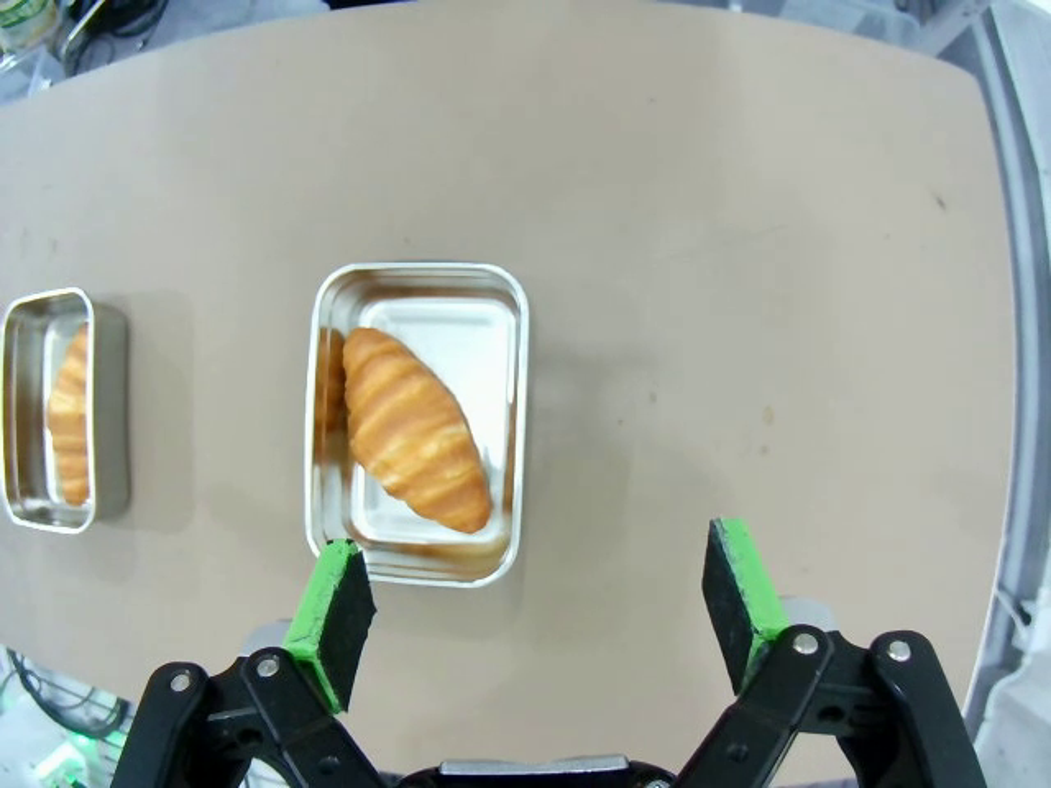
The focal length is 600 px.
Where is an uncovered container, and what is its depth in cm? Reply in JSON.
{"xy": [457, 312], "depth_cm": 38.5}
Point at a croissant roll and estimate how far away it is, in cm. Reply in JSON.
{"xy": [406, 426], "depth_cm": 34.8}
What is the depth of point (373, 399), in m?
0.352
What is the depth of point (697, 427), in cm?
38.1
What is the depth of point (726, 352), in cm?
37.9
